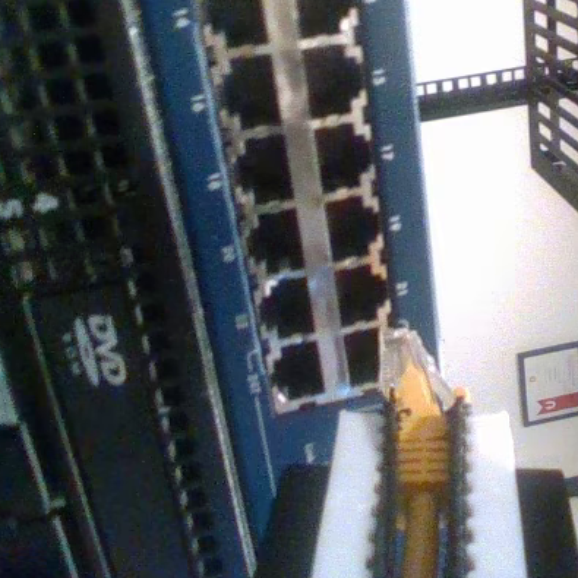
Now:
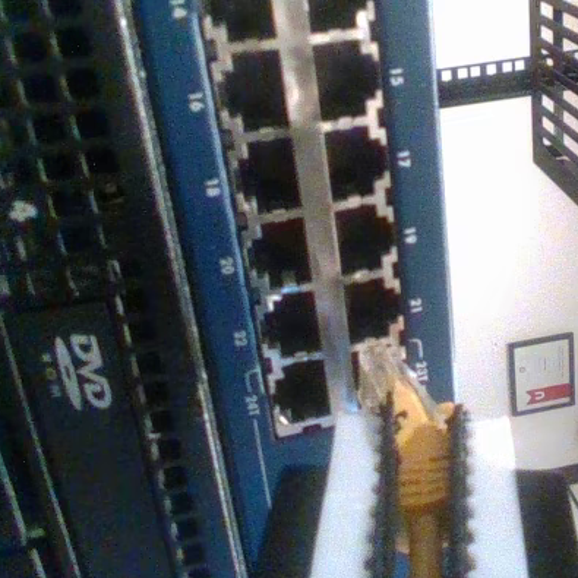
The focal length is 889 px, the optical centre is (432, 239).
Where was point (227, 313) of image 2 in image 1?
[229, 297]
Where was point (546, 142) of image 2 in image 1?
[543, 148]
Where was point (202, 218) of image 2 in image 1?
[205, 209]
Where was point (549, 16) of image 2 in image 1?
[543, 25]
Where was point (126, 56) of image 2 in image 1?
[135, 62]
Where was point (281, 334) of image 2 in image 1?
[278, 317]
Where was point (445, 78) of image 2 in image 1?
[446, 88]
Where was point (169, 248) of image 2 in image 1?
[175, 236]
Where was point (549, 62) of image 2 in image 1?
[545, 70]
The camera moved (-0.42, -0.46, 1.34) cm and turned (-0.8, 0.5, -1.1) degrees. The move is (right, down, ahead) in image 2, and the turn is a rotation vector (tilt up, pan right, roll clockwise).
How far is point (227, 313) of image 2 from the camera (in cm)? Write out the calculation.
In image 1: (229, 297)
Lens distortion: small
With the camera's turn undone = (229, 297) rotated by (0.8, -0.5, 1.1) degrees = (220, 281)
Parallax in y = 281 - 313 = -32 px
Pixels from centre = 281 - 239 = 42 px
Depth = (focal length * move down - pixels from centre * move ahead) / parallax = (889 * (-0.46) - 42 * 1.34) / (-32) = (-408.94 - 56.28) / (-32) = -465.22 / (-32) = 14.5 cm
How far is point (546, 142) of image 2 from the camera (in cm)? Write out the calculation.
In image 1: (543, 148)
Lens distortion: small
With the camera's turn undone = (543, 148) rotated by (0.8, -0.5, 1.1) degrees = (537, 138)
Parallax in x = 537 - 546 = -9 px, too small to triangulate
Depth ≈ 58.9 cm
